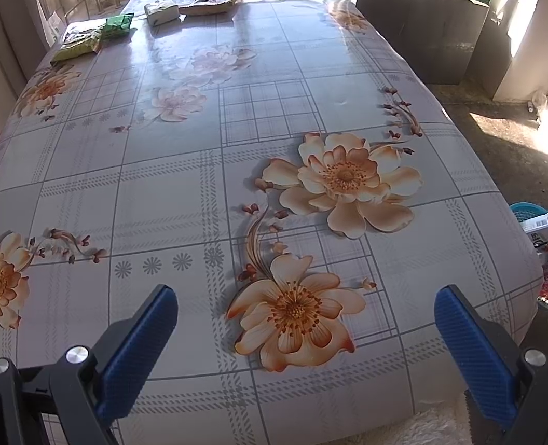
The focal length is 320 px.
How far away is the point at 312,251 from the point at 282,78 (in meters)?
0.22

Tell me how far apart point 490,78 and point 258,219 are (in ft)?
4.53

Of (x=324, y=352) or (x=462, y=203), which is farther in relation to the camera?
(x=462, y=203)

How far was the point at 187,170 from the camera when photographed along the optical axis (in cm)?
27.6

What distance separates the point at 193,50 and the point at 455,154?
36.4 centimetres

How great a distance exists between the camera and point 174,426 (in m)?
0.17

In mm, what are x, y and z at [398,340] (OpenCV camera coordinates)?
(83, 82, 195)

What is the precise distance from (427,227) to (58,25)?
1779 millimetres

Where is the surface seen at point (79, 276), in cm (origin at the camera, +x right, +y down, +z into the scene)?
(-16.0, 4.6, 22.3)

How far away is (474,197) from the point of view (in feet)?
0.82

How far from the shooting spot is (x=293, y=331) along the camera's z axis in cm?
20.2

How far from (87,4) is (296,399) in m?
2.62

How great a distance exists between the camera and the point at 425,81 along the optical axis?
42.97 inches

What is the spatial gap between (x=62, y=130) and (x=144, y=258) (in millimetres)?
224

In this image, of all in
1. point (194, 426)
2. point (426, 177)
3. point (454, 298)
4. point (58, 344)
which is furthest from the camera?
point (426, 177)

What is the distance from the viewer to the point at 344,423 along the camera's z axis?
0.577 ft

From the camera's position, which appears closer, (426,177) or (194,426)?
(194,426)

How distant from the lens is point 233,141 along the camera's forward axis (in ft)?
0.96

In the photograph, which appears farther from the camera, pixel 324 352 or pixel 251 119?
pixel 251 119

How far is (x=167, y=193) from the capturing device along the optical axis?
264 millimetres

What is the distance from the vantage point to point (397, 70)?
35.8cm

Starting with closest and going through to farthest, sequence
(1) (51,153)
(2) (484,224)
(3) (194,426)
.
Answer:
1. (3) (194,426)
2. (2) (484,224)
3. (1) (51,153)

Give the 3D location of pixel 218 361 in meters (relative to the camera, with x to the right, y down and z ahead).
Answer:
(-0.037, 0.091, 0.193)
